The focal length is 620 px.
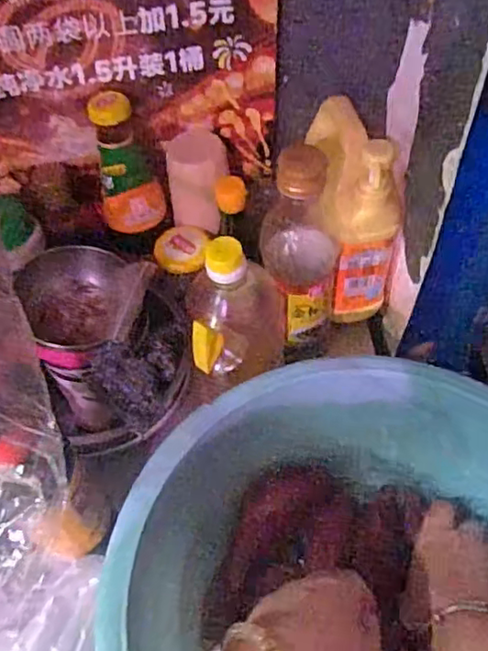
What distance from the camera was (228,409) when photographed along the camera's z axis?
0.502 meters

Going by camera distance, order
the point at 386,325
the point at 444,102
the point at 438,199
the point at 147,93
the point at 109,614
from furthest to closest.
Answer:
the point at 386,325
the point at 147,93
the point at 438,199
the point at 444,102
the point at 109,614

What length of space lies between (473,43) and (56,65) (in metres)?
0.345

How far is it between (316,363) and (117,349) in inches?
6.94

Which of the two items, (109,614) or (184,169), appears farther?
(184,169)

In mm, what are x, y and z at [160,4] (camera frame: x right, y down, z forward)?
(-70, -271, 514)

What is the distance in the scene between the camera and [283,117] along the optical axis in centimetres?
62.2

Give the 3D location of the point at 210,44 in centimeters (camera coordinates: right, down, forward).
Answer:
(-3.0, -25.3, 55.0)

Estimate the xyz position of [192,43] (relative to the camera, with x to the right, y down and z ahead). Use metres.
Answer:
(-0.046, -0.252, 0.546)

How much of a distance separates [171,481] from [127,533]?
0.049 metres

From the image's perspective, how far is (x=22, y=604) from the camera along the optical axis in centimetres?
50.9

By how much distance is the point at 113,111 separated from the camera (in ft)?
1.807

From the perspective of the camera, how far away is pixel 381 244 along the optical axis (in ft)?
1.951

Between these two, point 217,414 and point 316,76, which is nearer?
point 217,414

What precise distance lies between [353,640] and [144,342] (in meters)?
0.303

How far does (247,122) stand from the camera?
616mm

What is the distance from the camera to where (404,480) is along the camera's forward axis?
58.1 centimetres

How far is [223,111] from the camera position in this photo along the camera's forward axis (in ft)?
2.006

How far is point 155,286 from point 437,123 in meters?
0.291

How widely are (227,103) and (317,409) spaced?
1.003ft

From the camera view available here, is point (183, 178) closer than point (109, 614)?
No

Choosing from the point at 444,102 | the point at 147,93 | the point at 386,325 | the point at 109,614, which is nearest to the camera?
the point at 109,614

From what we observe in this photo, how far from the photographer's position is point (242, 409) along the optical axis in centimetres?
50.7
